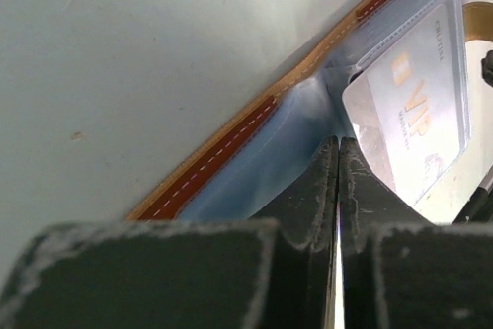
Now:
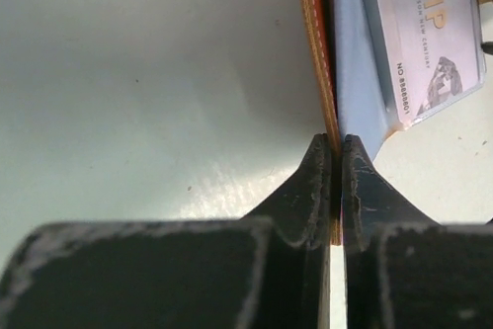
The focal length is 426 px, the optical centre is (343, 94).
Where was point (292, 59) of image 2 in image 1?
hidden
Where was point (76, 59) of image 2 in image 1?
out of view
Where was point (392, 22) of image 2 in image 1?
hidden
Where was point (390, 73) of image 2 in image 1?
hidden
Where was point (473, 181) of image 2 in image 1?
hidden
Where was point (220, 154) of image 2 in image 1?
out of view
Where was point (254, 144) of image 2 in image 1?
out of view
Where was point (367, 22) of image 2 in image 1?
hidden
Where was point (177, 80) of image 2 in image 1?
out of view
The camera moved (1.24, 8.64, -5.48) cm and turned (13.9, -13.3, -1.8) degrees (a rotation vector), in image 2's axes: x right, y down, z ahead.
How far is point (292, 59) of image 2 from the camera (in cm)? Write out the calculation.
In image 1: hidden, so can't triangulate
Depth ≈ 17.4 cm
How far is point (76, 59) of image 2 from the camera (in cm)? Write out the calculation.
In image 1: out of view, so can't triangulate
Depth ≈ 12.9 cm
